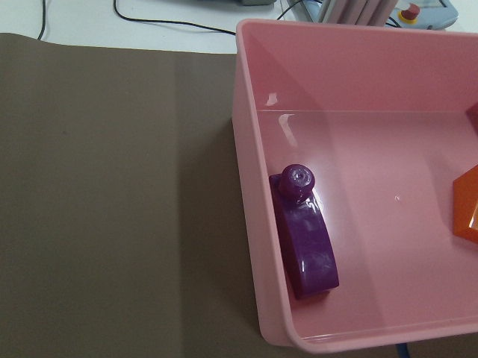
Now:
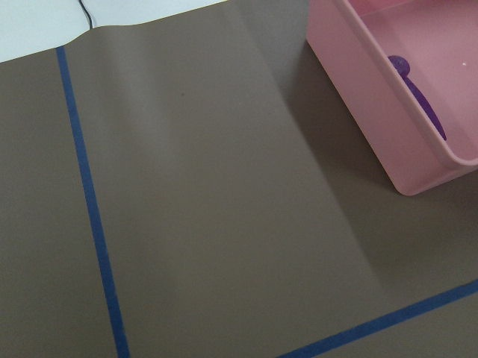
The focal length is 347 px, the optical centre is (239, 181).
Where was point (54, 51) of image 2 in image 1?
out of view
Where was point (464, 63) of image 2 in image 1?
[397, 197]
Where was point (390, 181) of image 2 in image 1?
[259, 316]
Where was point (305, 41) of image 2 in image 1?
[230, 118]
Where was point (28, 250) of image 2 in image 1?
out of view
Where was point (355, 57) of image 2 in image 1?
[248, 152]
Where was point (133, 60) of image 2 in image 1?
[30, 77]
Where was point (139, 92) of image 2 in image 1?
[16, 113]
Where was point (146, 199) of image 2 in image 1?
out of view
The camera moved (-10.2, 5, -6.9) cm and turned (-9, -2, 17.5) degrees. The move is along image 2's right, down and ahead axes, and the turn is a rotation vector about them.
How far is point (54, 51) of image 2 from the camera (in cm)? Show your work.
In image 1: out of view, so can't triangulate
Depth by eye ≈ 41.4 cm
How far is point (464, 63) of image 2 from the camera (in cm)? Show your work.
In image 1: (397, 197)
Lens distortion: small
With the camera's turn undone = (397, 197) rotated by (9, 2, -17.5) degrees = (403, 91)
Shift in x = 403 − 464 = -61 px
Pixels from centre = 403 − 239 = 164 px
Depth = (focal length × move right − pixels from centre × move ahead) / shift = (347 × (-10.2) − 164 × (-6.9)) / (-61) = (-3539.4 − (-1131.6)) / (-61) = -2407.8 / (-61) = 39.5 cm
